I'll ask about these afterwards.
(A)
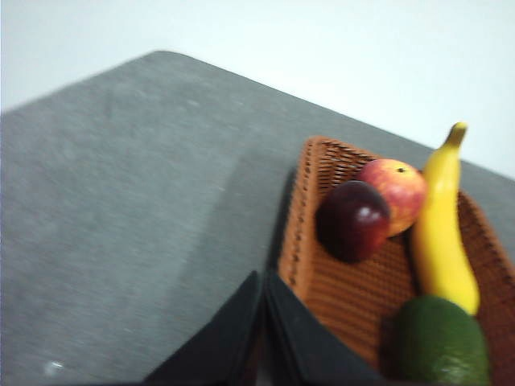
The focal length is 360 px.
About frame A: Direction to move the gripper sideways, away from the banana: left.
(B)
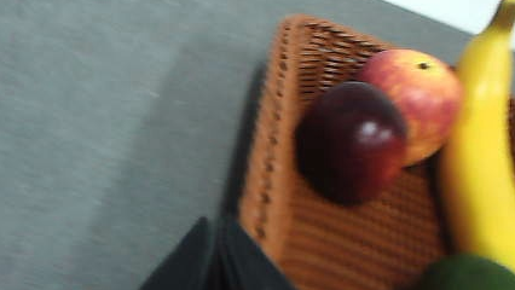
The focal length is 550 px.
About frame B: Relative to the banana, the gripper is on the left.
